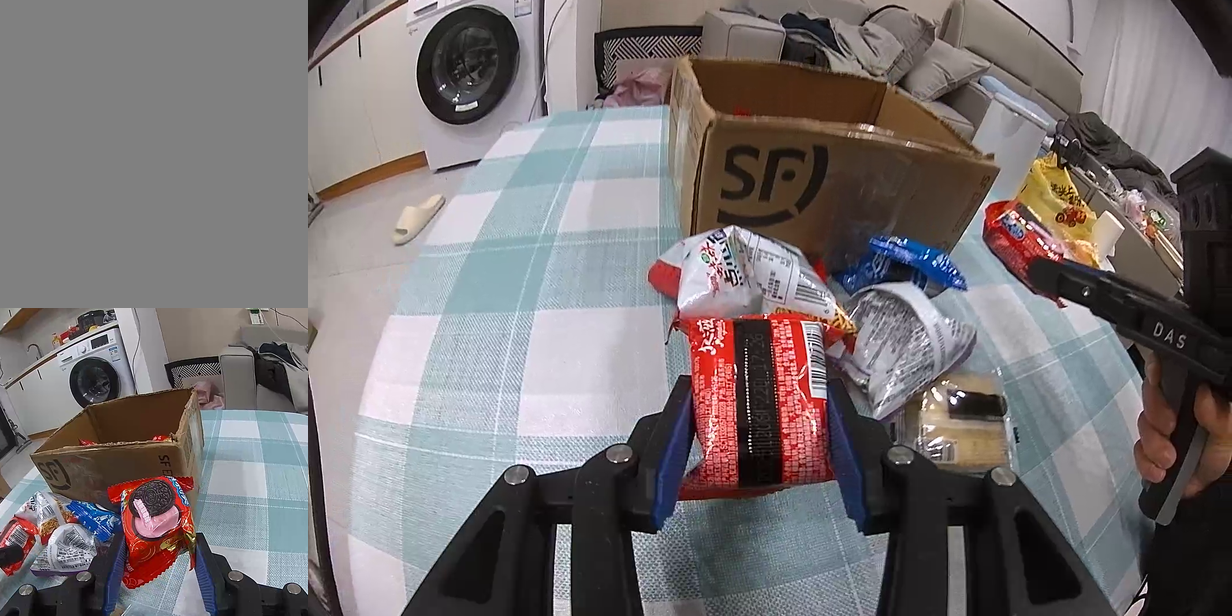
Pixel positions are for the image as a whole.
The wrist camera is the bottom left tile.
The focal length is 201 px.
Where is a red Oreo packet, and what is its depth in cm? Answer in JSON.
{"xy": [157, 525], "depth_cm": 10.9}
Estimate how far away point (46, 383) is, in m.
1.585
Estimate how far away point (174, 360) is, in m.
1.633
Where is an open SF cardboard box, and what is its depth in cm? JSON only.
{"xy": [123, 456], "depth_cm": 17.1}
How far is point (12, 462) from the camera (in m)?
1.961
